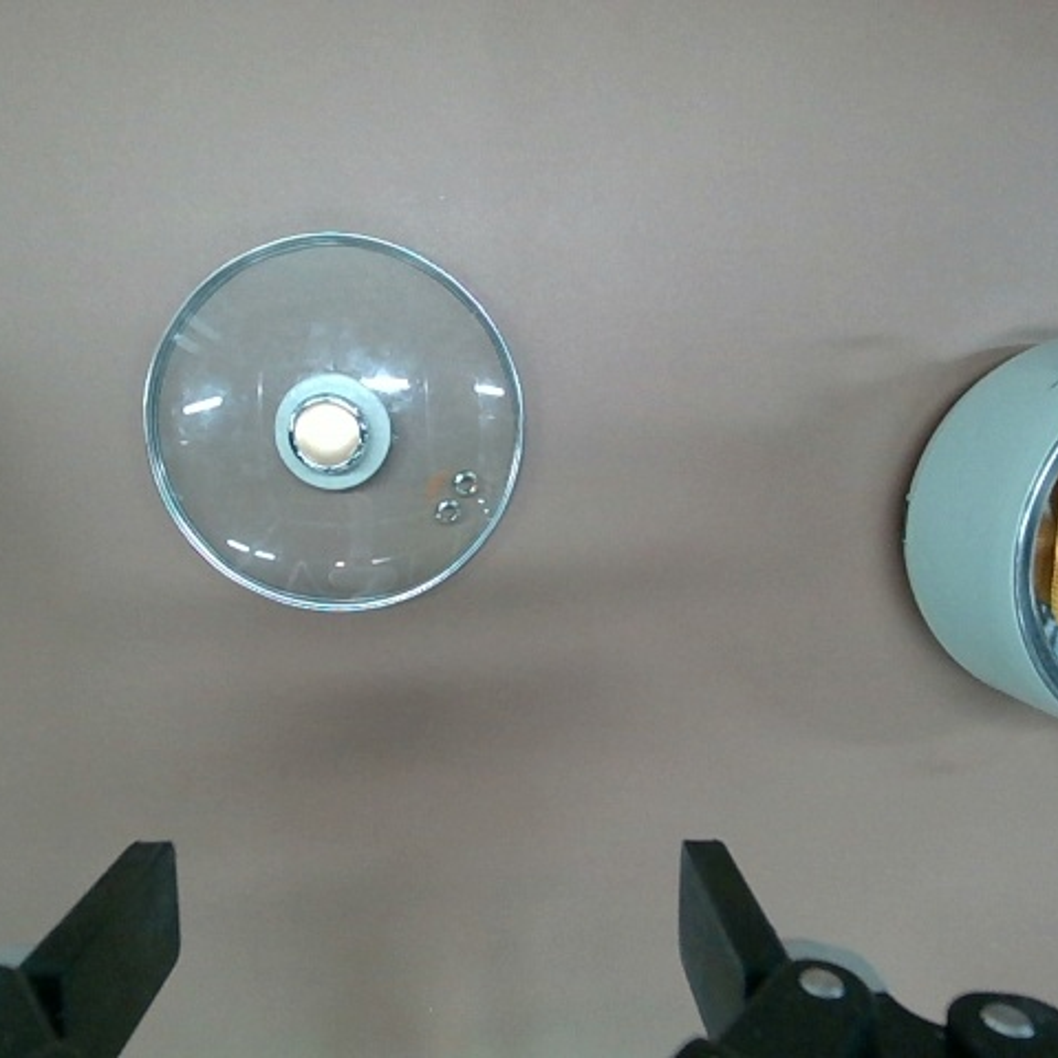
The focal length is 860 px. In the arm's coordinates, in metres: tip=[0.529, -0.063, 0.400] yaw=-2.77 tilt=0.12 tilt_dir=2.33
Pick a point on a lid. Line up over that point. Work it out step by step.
Lid: at (333, 397)
Where the gripper would land: (440, 512)
Offset right in the picture ≈ -0.060 m
Offset up in the picture ≈ 0.077 m
Picture right, in the arm's axes = (cos(yaw), sin(yaw)) = (cos(-2.77), sin(-2.77)) = (-0.932, -0.363)
Picture up, in the arm's axes = (-sin(yaw), cos(yaw)) = (0.363, -0.932)
Move = offset right × picture right + offset up × picture up = -0.060 × (-0.932, -0.363) + 0.077 × (0.363, -0.932) = (0.084, -0.050) m
Target = tip + move = (0.529, -0.063) + (0.084, -0.050) = (0.613, -0.113) m
Distance to move = √(0.084² + (-0.050)²) = 0.098 m
Lined up already (within 0.02 m)? 0.098 ≥ 0.02, so no
